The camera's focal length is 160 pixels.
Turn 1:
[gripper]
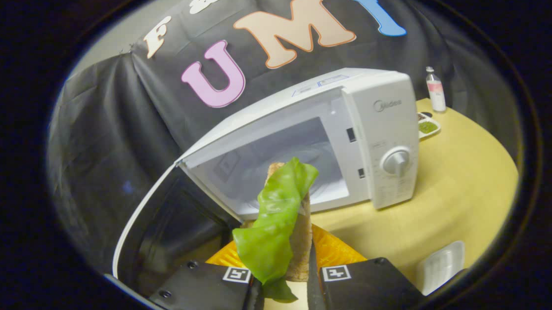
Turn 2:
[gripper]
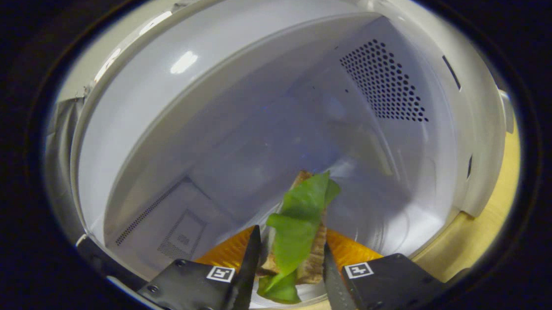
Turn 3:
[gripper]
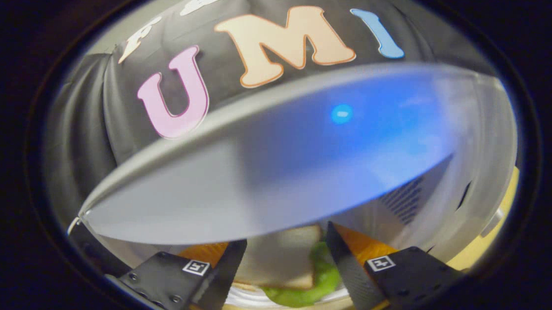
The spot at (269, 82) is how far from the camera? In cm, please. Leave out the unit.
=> 40
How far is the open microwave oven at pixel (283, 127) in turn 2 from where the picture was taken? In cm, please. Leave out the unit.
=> 32
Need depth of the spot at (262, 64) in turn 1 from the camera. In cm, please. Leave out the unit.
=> 50
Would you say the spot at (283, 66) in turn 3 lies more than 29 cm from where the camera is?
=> Yes.
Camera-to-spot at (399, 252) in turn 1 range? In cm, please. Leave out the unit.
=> 15
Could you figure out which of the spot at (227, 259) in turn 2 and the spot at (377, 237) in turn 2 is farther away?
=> spot at (377, 237) in turn 2
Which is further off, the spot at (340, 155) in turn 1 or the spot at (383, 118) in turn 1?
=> spot at (340, 155) in turn 1
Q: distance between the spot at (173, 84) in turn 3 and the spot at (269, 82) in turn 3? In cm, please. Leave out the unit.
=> 32
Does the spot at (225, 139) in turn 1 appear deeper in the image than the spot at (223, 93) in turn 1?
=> No.
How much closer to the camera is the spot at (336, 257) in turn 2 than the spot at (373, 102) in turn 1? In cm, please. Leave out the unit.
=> 8
